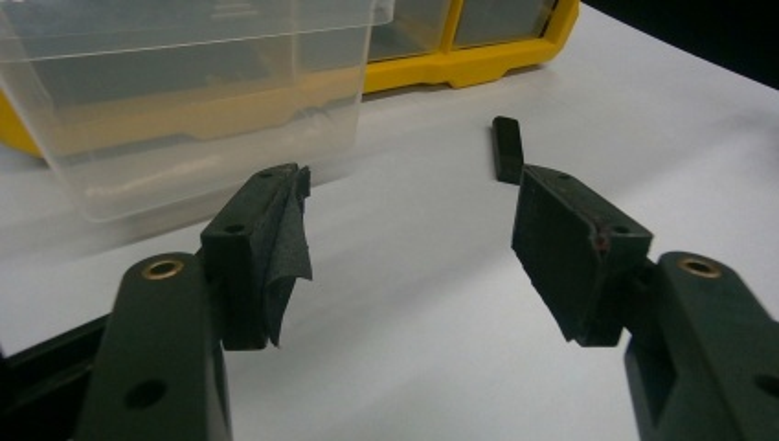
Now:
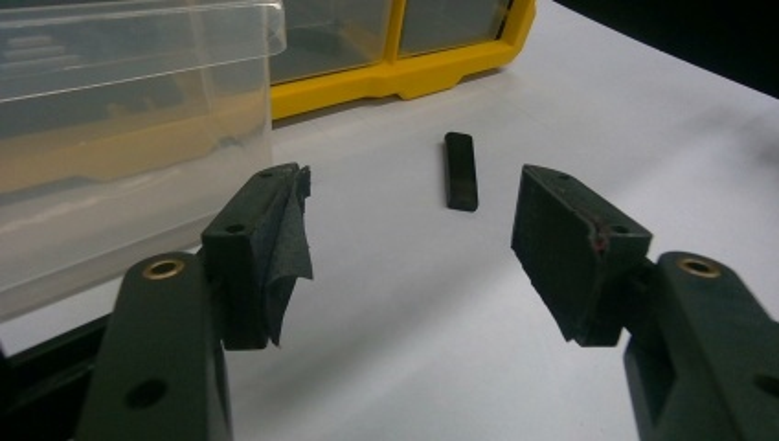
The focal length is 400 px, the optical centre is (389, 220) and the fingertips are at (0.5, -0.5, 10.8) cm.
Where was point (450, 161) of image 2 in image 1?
[498, 141]
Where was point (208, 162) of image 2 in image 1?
[293, 129]
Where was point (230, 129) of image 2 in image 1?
[316, 100]
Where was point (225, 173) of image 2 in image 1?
[308, 139]
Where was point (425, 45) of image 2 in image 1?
[475, 39]
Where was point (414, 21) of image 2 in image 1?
[468, 15]
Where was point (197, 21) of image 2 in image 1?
out of view
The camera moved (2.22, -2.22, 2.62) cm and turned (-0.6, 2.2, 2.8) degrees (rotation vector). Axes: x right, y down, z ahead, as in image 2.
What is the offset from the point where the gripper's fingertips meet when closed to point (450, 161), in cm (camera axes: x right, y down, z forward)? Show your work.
Same point in image 1: (498, 141)
Lens distortion: small
Without the rotation = (498, 141) rotated by (0.6, -2.2, -2.8) degrees = (478, 133)
Parallax in x = 478 - 450 = 28 px
Pixels from centre = 478 - 389 = 89 px
Depth = (focal length * move right - pixels from centre * move ahead) / parallax = (400 * 2.22 - 89 * 2.62) / 28 = (888 - 233.18) / 28 = 654.82 / 28 = 23.4 cm
Right of the camera = (x - centre x) * depth / focal length = (450 - 389) * 23.4 / 400 = 3.6 cm
Down from the camera = (y - centre y) * depth / focal length = (161 - 220) * 23.4 / 400 = -3.5 cm
From the fingertips = (right, down, depth) - fingertips = (3.6, -3.5, 23.4) - (0.5, -0.5, 10.8) = (3.1, -3.0, 12.6) cm
Between the fingers? no
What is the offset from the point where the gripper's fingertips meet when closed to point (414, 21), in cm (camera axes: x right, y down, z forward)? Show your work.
Same point in image 1: (468, 15)
Lens distortion: small
Without the rotation = (468, 15) rotated by (0.6, -2.2, -2.8) degrees = (442, 8)
Parallax in x = 442 - 414 = 28 px
Pixels from centre = 442 - 389 = 53 px
Depth = (focal length * move right - pixels from centre * move ahead) / parallax = (400 * 2.22 - 53 * 2.62) / 28 = (888 - 138.86) / 28 = 749.14 / 28 = 26.8 cm
Right of the camera ≈ 1.7 cm
Down from the camera ≈ -13.5 cm
From the fingertips = (right, down, depth) - fingertips = (1.7, -13.5, 26.8) - (0.5, -0.5, 10.8) = (1.2, -13.0, 16.0) cm
Between the fingers? no
